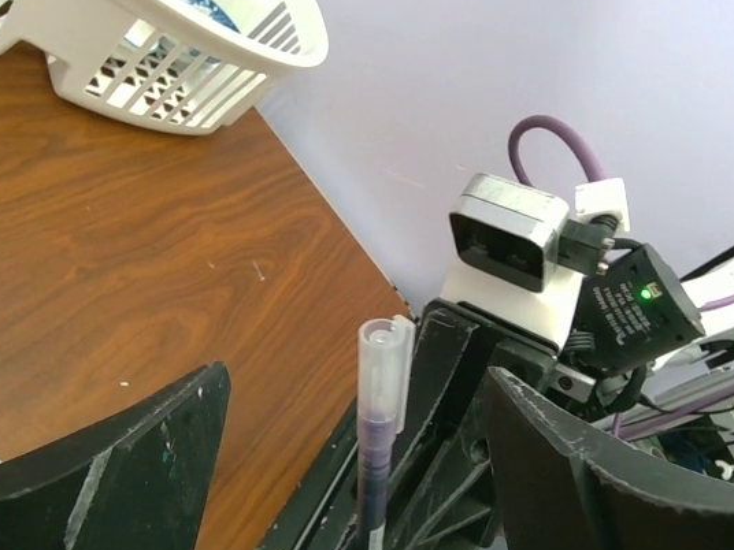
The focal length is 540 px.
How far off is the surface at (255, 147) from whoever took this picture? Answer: Approx. 0.713 m.
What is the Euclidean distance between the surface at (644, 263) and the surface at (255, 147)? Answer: Approx. 0.557 m.
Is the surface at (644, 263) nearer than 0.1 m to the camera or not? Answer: No.
